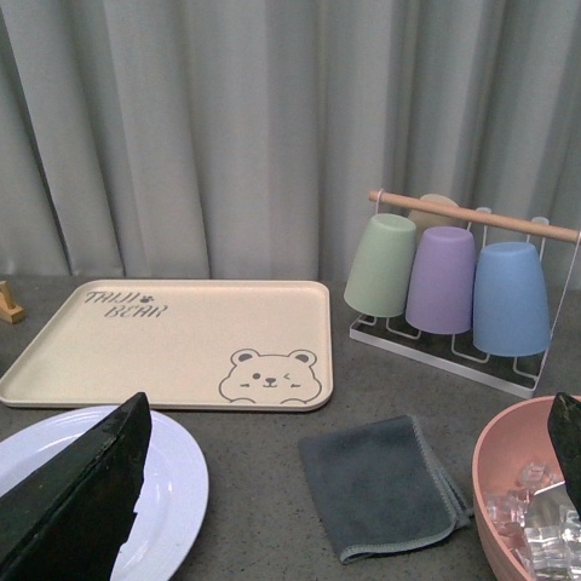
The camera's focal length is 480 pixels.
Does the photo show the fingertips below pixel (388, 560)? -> no
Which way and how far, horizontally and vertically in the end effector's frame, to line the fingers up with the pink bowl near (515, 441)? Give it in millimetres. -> right 169 mm; down 231 mm
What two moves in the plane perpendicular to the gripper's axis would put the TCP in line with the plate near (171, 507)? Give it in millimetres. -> left 114 mm; down 279 mm
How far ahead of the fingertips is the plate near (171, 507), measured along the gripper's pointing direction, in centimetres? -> 17.9 cm
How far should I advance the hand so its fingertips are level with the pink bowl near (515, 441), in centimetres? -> 20.7 cm
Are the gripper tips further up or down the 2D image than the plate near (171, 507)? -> up
